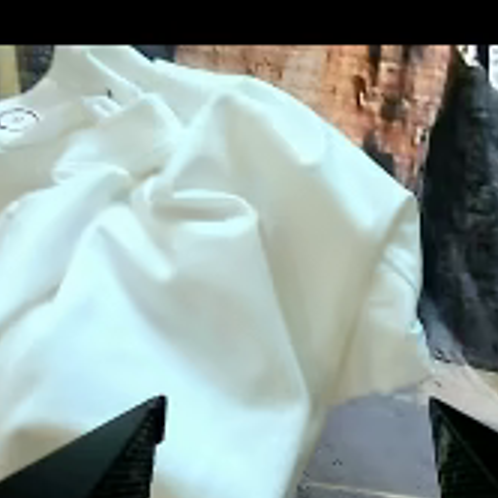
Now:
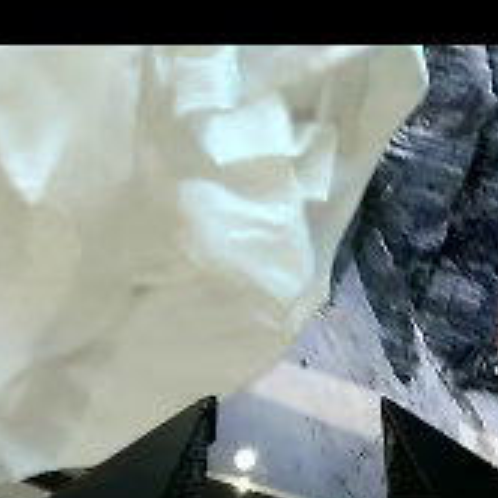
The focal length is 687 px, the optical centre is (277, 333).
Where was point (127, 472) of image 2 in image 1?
on the gripper
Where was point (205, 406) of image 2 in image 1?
on the gripper
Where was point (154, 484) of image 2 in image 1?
on the gripper
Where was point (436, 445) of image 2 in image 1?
on the gripper
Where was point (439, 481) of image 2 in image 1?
on the gripper
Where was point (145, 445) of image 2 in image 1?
on the gripper
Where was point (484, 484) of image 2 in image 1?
on the gripper
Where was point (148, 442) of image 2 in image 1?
on the gripper
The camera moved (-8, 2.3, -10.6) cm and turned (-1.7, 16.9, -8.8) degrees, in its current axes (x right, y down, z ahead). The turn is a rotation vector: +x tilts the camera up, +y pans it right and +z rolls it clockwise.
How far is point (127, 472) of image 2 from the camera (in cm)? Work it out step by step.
Same point in image 1: it moves with the camera, so can't triangulate
Estimated depth ≈ 12.2 cm
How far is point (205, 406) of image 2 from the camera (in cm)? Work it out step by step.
Same point in image 1: it moves with the camera, so can't triangulate
Estimated depth ≈ 16.4 cm
